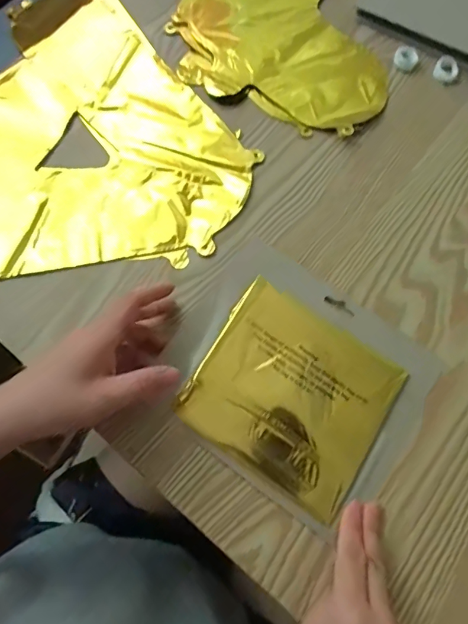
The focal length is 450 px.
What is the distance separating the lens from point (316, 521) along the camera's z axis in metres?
0.33

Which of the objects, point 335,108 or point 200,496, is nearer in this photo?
point 200,496

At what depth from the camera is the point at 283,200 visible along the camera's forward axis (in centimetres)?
41.4

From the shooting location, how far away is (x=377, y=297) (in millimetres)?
380

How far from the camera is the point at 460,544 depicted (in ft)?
1.07

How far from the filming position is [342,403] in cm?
35.0

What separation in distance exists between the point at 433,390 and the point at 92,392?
0.25 m

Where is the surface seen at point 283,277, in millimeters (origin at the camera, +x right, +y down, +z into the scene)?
(43, -31, 386)

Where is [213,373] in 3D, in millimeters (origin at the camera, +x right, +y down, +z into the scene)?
(-16, 48, 364)

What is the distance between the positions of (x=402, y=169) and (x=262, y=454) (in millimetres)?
291

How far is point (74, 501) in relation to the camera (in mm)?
488

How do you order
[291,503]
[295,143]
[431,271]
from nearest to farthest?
1. [291,503]
2. [431,271]
3. [295,143]

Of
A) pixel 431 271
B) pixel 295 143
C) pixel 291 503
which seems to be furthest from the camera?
pixel 295 143

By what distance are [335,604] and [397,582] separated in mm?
64

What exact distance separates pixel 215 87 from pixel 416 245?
258mm

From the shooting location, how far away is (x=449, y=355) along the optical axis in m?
0.36

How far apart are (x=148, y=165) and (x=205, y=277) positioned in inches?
5.12

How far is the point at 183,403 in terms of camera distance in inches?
14.22

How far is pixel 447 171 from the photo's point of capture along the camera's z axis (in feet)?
1.36

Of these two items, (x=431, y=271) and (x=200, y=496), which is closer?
(x=200, y=496)

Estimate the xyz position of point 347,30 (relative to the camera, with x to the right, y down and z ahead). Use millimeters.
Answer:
(126, -316, 473)

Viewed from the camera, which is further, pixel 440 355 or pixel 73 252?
pixel 73 252

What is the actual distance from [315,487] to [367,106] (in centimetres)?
36.0
